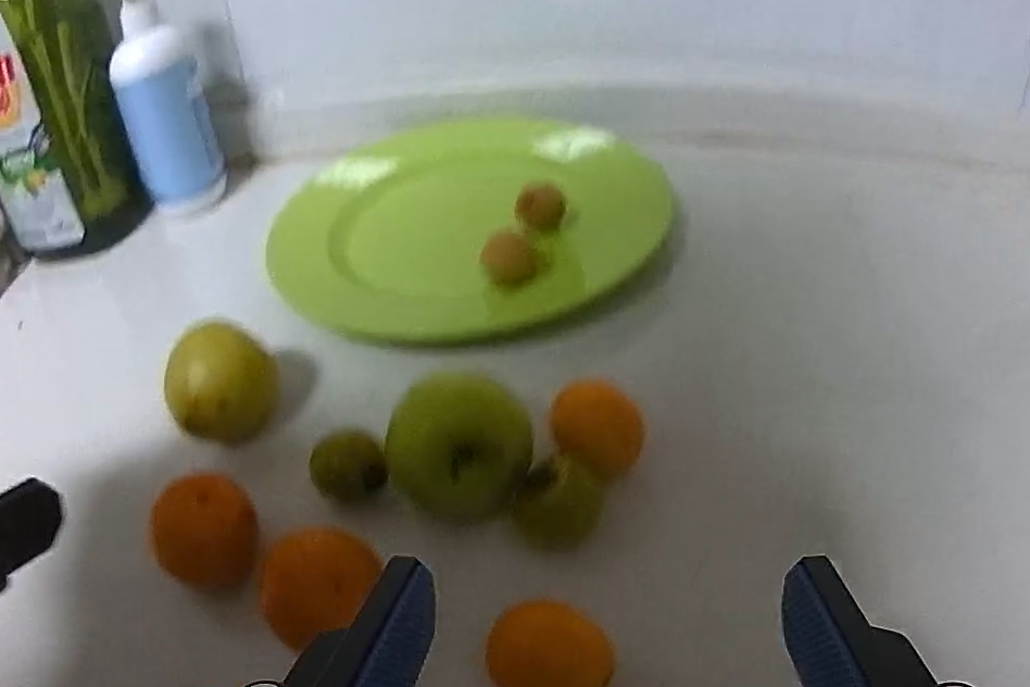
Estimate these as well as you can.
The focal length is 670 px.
**Does the green fruit near (456, 429) have a width below 2 cm? Answer yes or no.**
No.

**With the smaller orange near (317, 572) as the fixed target, is the green dish-soap bottle moved down or up in the image?**
Down.

**In the wrist camera image, does the green dish-soap bottle need to be moved right or left to be at the smaller orange near (317, 572)?**
Right.

**If the green dish-soap bottle were picked up and set down at the green fruit near (456, 429), which way would it have moved across the image: left or right?**
Right.

**Suppose the green dish-soap bottle doesn't move. Would the green fruit near (456, 429) have to travel farther from the camera or closer to the camera to reach it?**
Farther.

**Can you tell whether the green dish-soap bottle is farther from the camera or closer to it than the smaller orange near (317, 572)?**
Farther.

